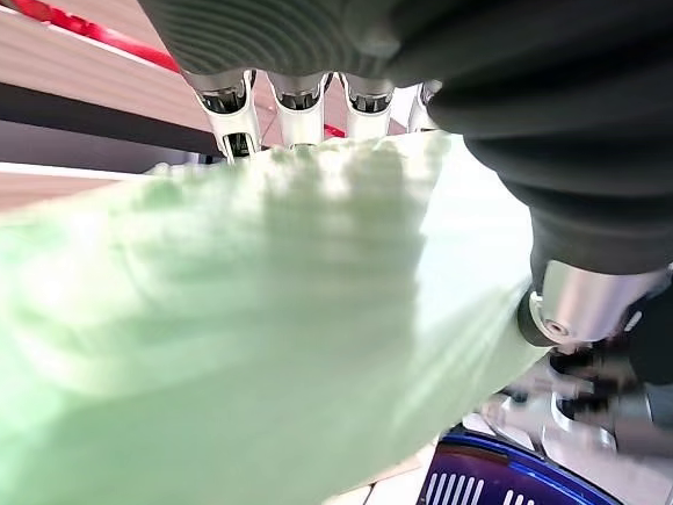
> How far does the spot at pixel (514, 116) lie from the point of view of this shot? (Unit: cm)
The depth is 4.6 centimeters.
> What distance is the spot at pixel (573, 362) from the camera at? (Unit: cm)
Depth: 12.6 centimeters.
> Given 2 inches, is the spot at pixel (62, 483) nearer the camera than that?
No.
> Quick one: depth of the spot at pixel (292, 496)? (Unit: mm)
Somewhere near 83 millimeters.
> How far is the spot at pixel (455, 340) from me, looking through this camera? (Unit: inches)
It's 4.2 inches away.
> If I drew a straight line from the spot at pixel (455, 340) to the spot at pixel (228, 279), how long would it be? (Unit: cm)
Close to 6.8 centimeters.
